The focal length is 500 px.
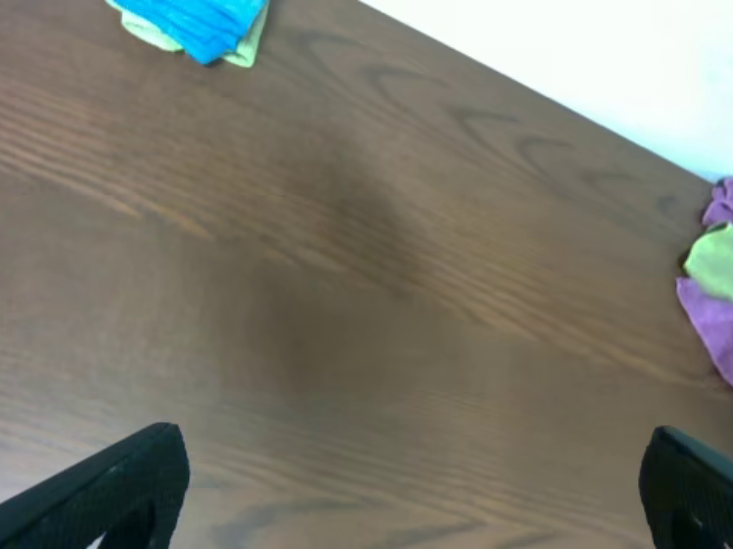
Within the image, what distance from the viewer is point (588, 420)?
0.498 meters

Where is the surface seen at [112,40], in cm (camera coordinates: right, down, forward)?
(-22.4, -20.8, 45.9)

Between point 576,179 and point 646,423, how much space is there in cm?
30.7

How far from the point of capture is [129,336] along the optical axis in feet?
1.254

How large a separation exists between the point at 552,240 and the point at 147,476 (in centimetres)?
54.9

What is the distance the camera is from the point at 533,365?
49.7 centimetres

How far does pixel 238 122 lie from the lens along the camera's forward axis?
0.475 meters

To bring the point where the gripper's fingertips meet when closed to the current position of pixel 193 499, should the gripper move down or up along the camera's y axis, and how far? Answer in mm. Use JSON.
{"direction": "down", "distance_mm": 125}

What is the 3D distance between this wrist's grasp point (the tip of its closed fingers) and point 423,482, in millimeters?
356

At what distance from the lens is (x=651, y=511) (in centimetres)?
8.7

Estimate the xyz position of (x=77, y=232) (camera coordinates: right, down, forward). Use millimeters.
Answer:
(-218, -32, 394)

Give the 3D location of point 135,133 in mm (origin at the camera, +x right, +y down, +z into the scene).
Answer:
(-195, -120, 437)

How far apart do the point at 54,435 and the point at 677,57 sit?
2.438 ft

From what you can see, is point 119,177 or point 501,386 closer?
point 119,177

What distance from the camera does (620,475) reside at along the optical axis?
0.489 meters

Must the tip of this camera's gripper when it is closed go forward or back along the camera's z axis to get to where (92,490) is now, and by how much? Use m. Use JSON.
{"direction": "back", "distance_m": 0.023}

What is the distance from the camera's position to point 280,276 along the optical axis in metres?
0.437

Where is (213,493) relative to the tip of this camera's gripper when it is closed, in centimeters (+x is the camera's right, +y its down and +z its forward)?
(-11.7, 12.4, 27.0)

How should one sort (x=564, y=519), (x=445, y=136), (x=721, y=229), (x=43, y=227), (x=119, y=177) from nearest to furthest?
(x=43, y=227), (x=119, y=177), (x=564, y=519), (x=445, y=136), (x=721, y=229)

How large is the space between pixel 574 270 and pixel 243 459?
16.10 inches

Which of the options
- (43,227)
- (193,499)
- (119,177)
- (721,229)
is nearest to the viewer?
(193,499)

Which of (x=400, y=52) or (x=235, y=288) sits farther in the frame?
(x=400, y=52)

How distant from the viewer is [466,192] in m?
0.544

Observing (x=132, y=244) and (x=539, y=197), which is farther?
(x=539, y=197)

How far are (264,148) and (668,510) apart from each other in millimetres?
448

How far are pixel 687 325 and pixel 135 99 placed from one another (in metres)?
0.668

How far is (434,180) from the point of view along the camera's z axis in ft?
1.750
